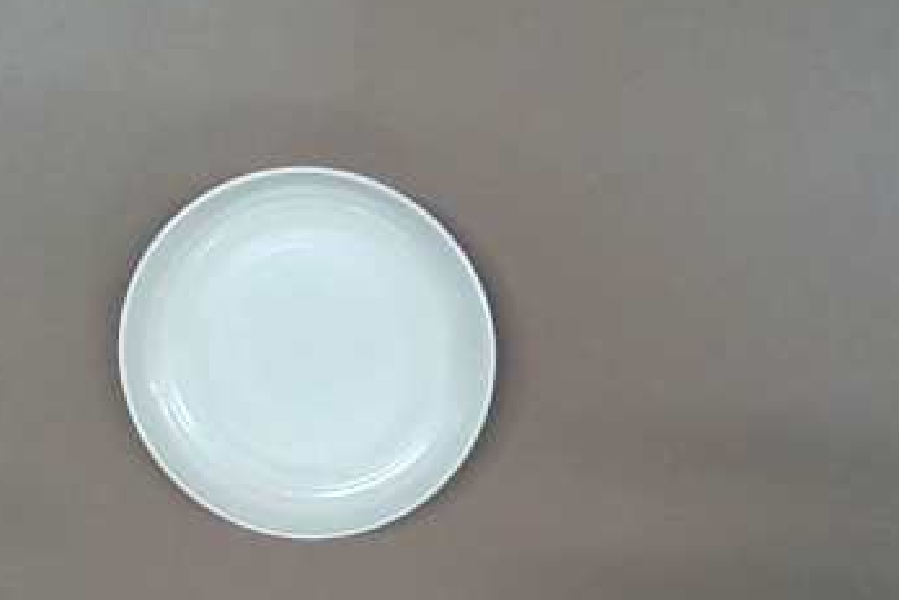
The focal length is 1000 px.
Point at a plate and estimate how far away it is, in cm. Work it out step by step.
Location: (308, 332)
Endpoints: (120, 353), (494, 353)
Apparent span = 494 − 120 = 374 px
True span ≈ 19.9 cm
Distance = focal length × true span ÷ apparent span = 1000 × 19.9 ÷ 374 = 53.2 cm
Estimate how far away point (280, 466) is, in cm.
56.3
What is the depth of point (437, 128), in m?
0.518
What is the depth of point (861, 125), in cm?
50.7
